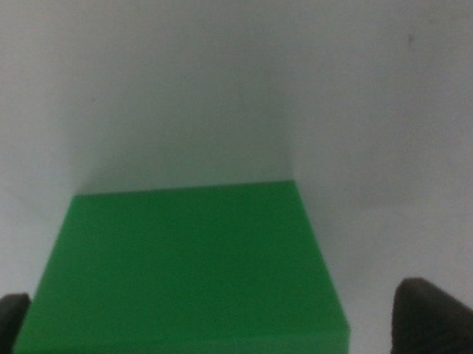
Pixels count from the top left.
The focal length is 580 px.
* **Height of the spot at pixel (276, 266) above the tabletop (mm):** 30
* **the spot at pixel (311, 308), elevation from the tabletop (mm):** 41
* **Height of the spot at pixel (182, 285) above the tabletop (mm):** 34
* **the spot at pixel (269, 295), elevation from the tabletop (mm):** 38
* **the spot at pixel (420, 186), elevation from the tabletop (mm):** 0
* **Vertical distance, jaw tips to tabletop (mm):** 20
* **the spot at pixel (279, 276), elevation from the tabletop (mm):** 33
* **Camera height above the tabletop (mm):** 117
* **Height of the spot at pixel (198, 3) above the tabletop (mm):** 0
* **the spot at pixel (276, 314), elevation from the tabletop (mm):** 42
